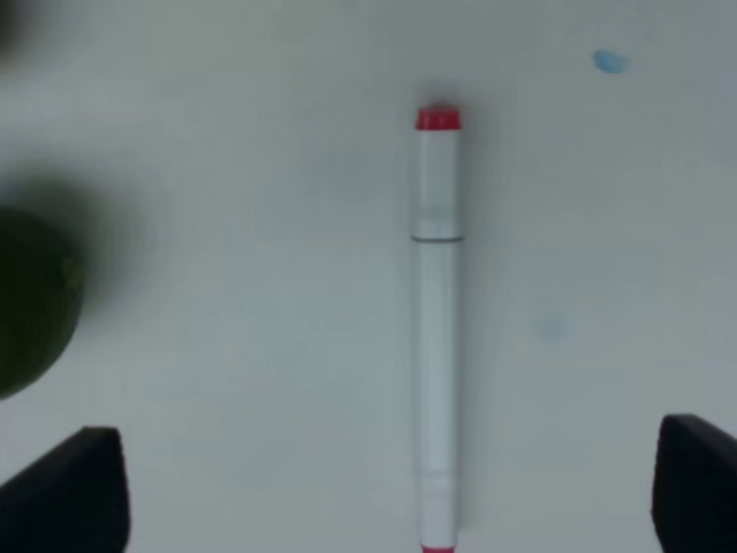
Query: For the longest reach from an image edge to the green lime, should the arm enter from the left or right edge?
Result: Right.
Query: As the camera sees it, are both 'the gripper isn't left of the green lime' and 'the green lime isn't right of the gripper' true?
Result: Yes.
